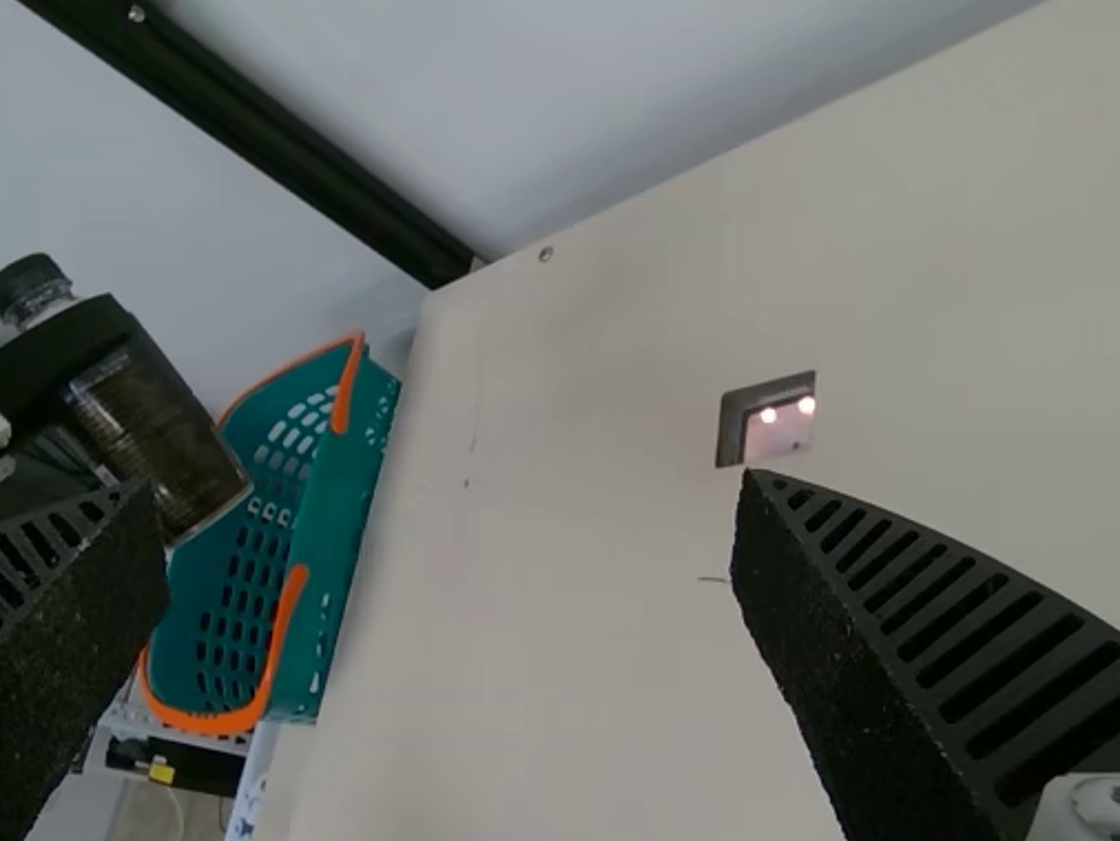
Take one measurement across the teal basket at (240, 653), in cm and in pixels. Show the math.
Real size ≈ 38.3 cm
Opposite edges: (218, 735), (313, 355)
Apparent size = sqrt((313 - 218)^2 + (735 - 355)^2) = 392 px
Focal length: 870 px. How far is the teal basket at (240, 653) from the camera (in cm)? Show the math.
Distance from the camera = focal length * real size / apparent size = 870 * 38.3 / 392 = 85.0 cm
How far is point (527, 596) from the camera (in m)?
0.592
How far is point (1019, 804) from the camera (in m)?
0.061
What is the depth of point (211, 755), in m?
1.450
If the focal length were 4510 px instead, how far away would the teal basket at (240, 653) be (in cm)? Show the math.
Distance from the camera = focal length * real size / apparent size = 4510 * 38.3 / 392 = 440.6 cm
